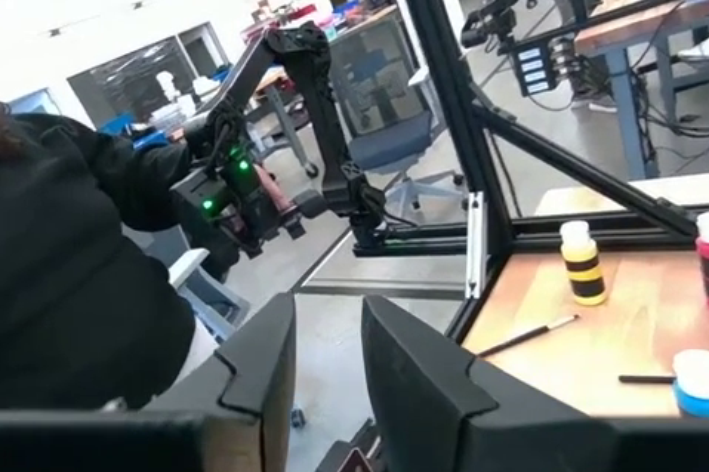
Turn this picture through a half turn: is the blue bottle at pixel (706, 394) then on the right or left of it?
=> left
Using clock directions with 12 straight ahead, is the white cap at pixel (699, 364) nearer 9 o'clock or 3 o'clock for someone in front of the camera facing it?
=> 9 o'clock
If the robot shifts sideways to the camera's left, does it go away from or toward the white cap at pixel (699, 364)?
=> away from
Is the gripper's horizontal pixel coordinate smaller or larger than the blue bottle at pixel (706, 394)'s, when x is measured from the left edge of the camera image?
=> smaller
